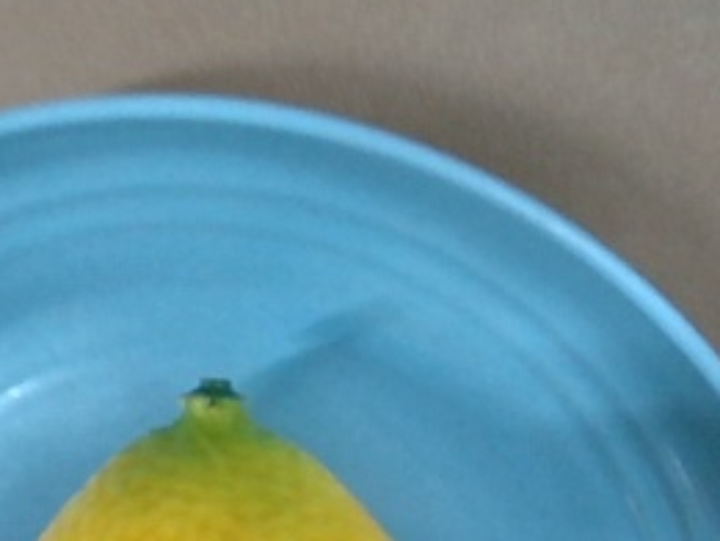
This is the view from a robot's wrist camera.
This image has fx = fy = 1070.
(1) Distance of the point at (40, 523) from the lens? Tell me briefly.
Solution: 0.168 m or so.
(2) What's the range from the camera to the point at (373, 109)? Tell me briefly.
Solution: The point at (373, 109) sits about 0.164 m away.
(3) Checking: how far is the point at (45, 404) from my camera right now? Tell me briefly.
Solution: 0.164 m.
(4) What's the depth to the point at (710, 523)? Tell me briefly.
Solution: It's roughly 0.155 m from the lens.
